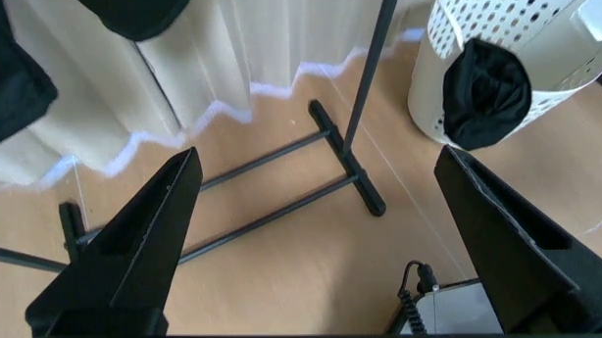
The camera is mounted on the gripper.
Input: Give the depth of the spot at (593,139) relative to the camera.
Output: Approximately 1.007m.
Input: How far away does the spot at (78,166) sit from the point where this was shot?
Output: Approximately 0.951m.
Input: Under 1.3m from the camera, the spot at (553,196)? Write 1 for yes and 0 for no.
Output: 1
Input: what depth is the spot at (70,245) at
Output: That's 0.823m.
